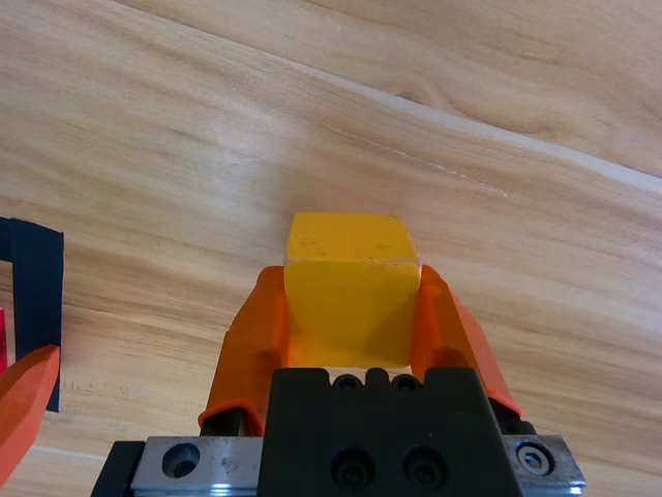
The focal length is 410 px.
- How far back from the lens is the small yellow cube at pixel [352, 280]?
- 12.1 cm or so.
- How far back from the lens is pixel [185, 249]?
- 16.8 cm or so.
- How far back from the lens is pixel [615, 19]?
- 13.5 cm or so.
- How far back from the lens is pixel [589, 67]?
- 14.1 cm or so.
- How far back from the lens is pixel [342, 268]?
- 11.9 cm or so.
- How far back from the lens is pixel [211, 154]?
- 15.1 cm or so.
